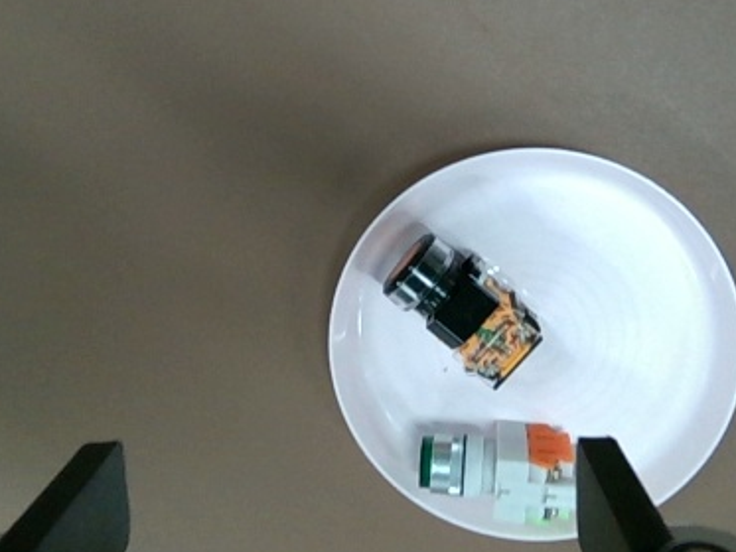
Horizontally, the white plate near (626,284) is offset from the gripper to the right.
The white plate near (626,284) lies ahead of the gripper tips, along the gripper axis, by 0.179 meters.
